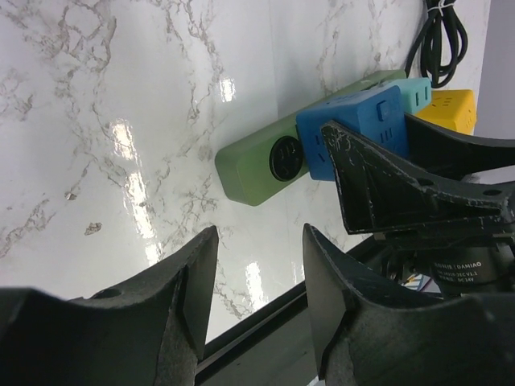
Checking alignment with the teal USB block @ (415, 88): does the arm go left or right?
right

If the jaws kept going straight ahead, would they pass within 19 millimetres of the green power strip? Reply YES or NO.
NO

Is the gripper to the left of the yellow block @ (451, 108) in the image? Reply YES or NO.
YES

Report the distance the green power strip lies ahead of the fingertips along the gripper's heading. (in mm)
approx. 87 millimetres

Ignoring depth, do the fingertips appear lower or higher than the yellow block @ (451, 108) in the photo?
lower

